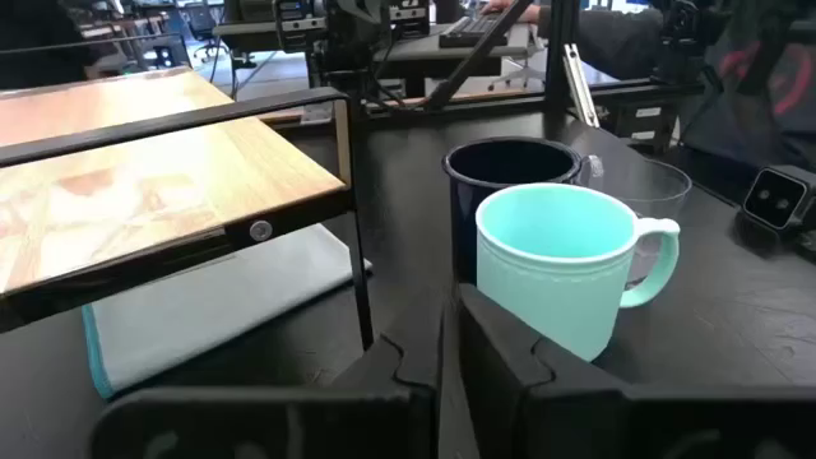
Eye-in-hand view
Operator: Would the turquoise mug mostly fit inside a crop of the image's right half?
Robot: yes
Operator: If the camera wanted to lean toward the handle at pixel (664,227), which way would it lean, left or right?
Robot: right
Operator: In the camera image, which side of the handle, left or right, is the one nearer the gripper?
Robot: left
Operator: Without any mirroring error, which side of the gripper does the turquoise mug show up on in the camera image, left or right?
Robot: right
